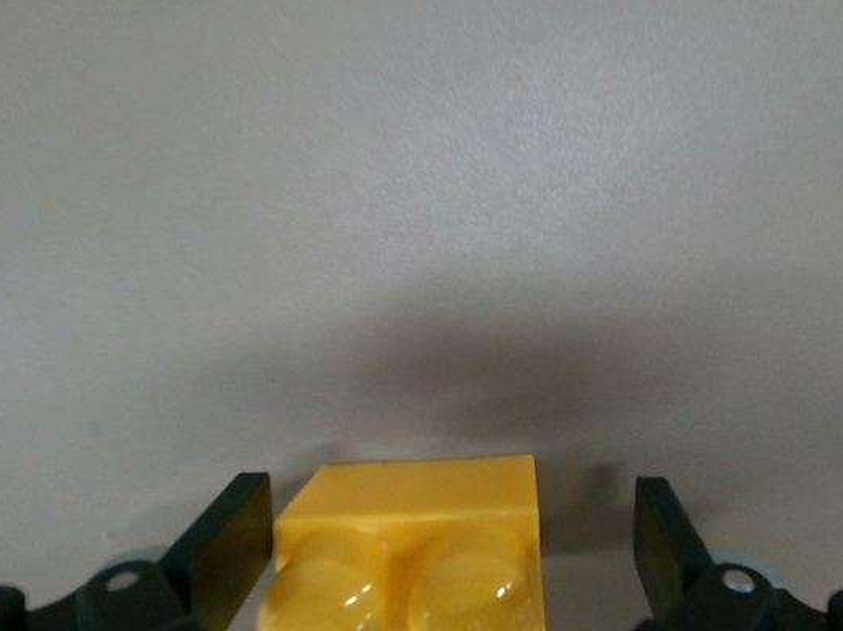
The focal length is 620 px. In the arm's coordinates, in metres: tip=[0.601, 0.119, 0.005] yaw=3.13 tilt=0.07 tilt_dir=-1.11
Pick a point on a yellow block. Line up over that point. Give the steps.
Yellow block: pixel (412, 542)
Going straight down, the gripper lands at: (456, 489)
Gap right in the picture: about -0.008 m
Gap up in the picture: about -0.003 m
Picture right, in the arm's axes = (cos(yaw), sin(yaw)) = (cos(3.13), sin(3.13)) = (-1.000, 0.012)
Picture up, in the arm's axes = (-sin(yaw), cos(yaw)) = (-0.012, -1.000)
Move = gap right * picture right + gap up * picture up = -0.008 * (-1.000, 0.012) + (-0.003) * (-0.012, -1.000) = (0.008, 0.003) m
Target = tip + move = (0.601, 0.119) + (0.008, 0.003) = (0.609, 0.122) m
Length of the move = sqrt(0.008^2 + 0.003^2) = 0.009 m
Lined up before the move (within 0.02 m)? 0.009 < 0.02, so yes
